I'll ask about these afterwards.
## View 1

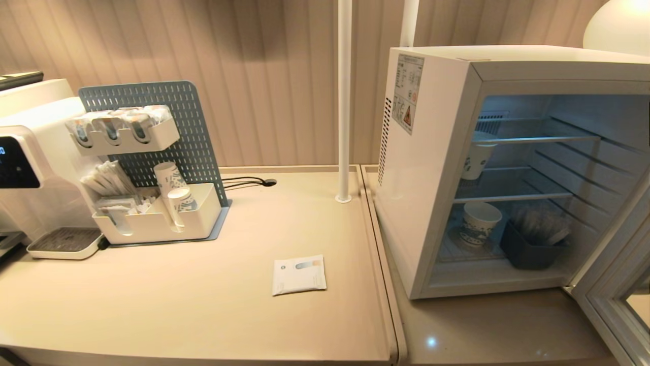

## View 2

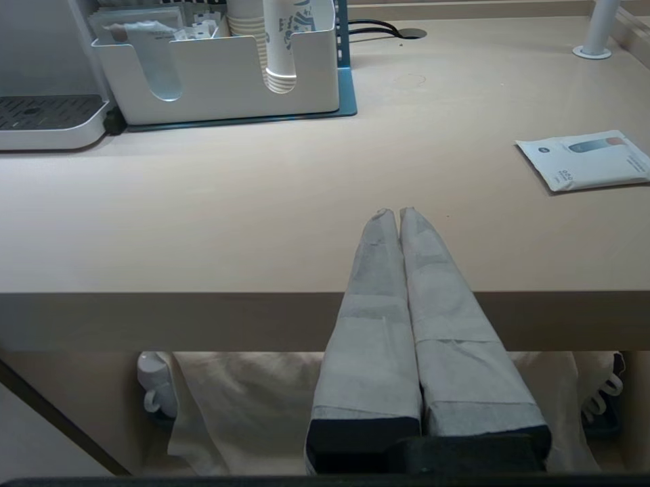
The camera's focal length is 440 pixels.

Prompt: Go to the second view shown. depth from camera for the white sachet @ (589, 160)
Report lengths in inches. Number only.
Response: 18.0

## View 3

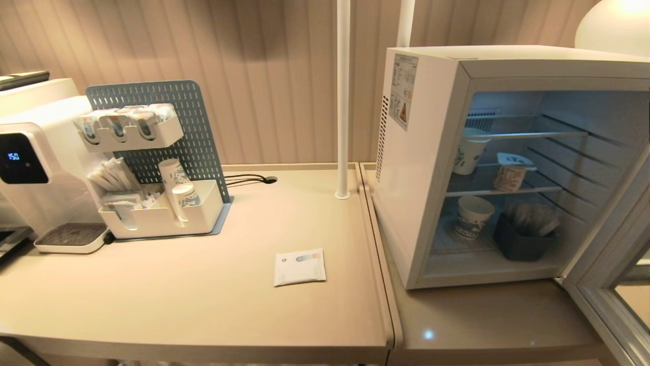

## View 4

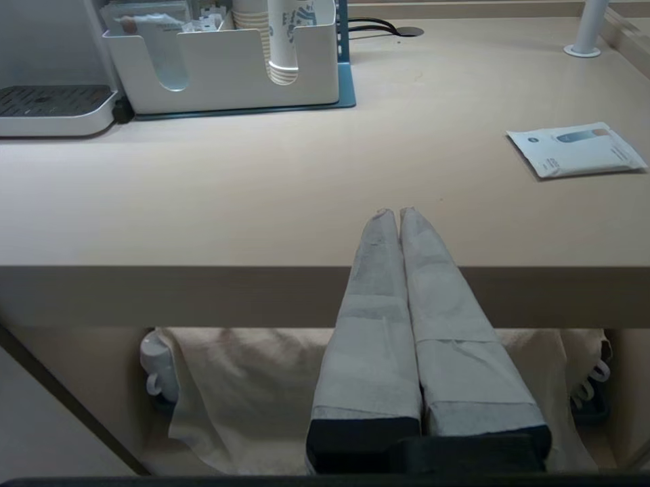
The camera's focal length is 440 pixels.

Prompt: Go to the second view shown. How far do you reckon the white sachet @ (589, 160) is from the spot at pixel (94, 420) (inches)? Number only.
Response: 28.6

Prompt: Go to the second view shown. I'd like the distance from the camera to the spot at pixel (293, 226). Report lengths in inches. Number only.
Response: 16.8

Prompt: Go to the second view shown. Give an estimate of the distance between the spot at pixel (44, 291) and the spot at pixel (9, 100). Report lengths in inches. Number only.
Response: 14.4

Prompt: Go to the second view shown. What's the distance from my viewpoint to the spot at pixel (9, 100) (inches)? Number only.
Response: 24.3

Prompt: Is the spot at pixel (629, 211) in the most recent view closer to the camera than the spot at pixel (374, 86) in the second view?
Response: yes

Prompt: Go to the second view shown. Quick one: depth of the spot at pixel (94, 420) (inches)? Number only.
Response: 25.3

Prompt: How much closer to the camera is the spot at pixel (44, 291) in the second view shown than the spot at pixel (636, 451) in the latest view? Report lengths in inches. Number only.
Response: 9.9

